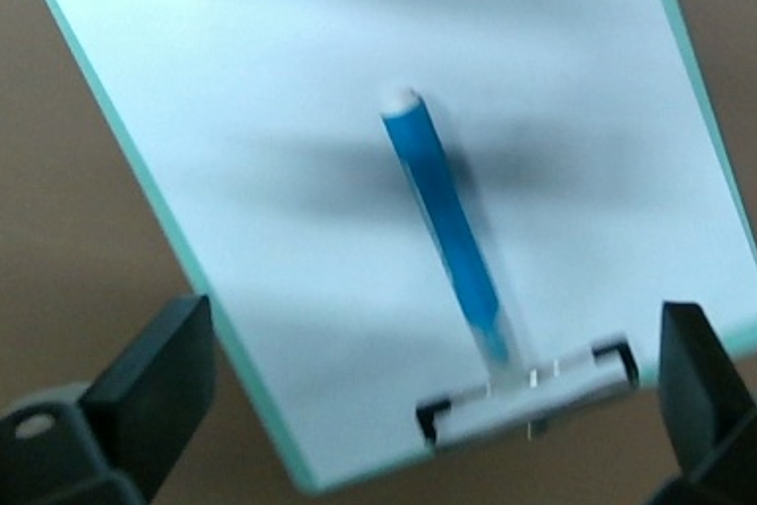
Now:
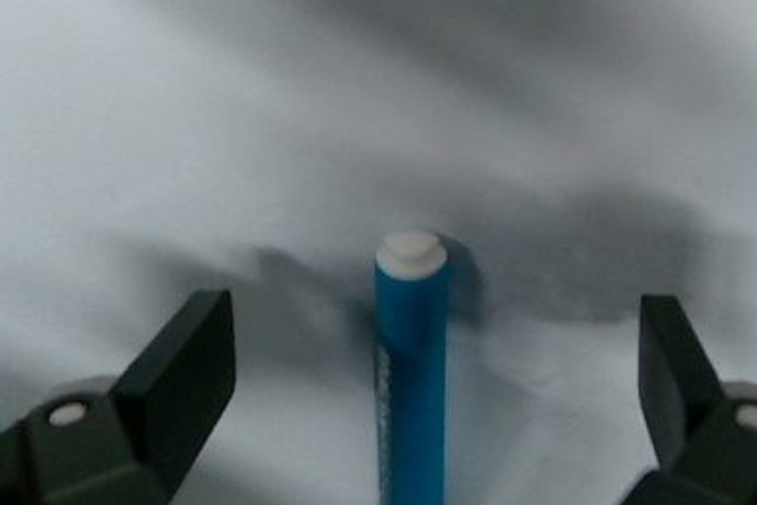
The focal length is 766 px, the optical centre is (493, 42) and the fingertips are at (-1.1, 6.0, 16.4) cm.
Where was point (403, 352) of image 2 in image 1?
[416, 162]
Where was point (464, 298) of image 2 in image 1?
[443, 123]
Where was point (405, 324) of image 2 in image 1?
[411, 145]
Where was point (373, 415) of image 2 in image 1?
[421, 216]
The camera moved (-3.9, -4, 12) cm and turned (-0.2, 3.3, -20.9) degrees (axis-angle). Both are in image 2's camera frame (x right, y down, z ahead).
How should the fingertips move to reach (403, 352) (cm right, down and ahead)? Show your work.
Same point in image 1: (416, 162)
Lens distortion: small
With the camera's turn undone = (416, 162) rotated by (0.2, -3.3, 20.9) degrees = (334, 117)
Parallax in y = 117 - 352 = -235 px
Pixels from centre = 117 - 42 = 75 px
Depth = (focal length * move down - pixels from centre * move ahead) / parallax = (766 * (-4) - 75 * 12) / (-235) = (-3064 - 900) / (-235) = -3964 / (-235) = 16.9 cm
Right of the camera = (x - centre x) * depth / focal length = (403 - 493) * 16.9 / 766 = -2.0 cm
Down from the camera = (y - centre y) * depth / focal length = (352 - 42) * 16.9 / 766 = 6.8 cm
From the fingertips = (right, down, depth) - fingertips = (-2.0, 6.8, 16.9) - (-1.1, 6.0, 16.4) = (-0.9, 0.8, 0.5) cm
Between the fingers? yes
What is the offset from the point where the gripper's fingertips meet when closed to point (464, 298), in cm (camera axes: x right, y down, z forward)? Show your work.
Same point in image 1: (443, 123)
Lens distortion: small
With the camera's turn undone = (443, 123) rotated by (0.2, -3.3, 20.9) degrees = (374, 90)
Parallax in y = 90 - 298 = -208 px
Pixels from centre = 90 - 42 = 48 px
Depth = (focal length * move down - pixels from centre * move ahead) / parallax = (766 * (-4) - 48 * 12) / (-208) = (-3064 - 576) / (-208) = -3640 / (-208) = 17.5 cm
Right of the camera = (x - centre x) * depth / focal length = (464 - 493) * 17.5 / 766 = -0.7 cm
Down from the camera = (y - centre y) * depth / focal length = (298 - 42) * 17.5 / 766 = 5.8 cm
From the fingertips = (right, down, depth) - fingertips = (-0.7, 5.8, 17.5) - (-1.1, 6.0, 16.4) = (0.4, -0.2, 1.1) cm
Between the fingers? maybe
